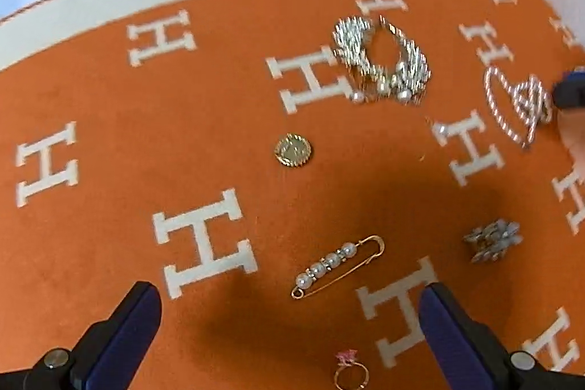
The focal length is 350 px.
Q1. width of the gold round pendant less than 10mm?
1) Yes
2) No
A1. 2

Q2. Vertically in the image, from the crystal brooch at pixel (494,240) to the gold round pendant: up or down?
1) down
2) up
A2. 2

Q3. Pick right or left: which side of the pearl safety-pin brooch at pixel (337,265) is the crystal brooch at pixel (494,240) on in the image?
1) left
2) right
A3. 2

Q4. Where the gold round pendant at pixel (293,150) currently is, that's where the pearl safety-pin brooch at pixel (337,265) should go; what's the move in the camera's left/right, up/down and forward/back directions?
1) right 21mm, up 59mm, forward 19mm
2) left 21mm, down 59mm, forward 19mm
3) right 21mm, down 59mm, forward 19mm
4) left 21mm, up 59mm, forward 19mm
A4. 4

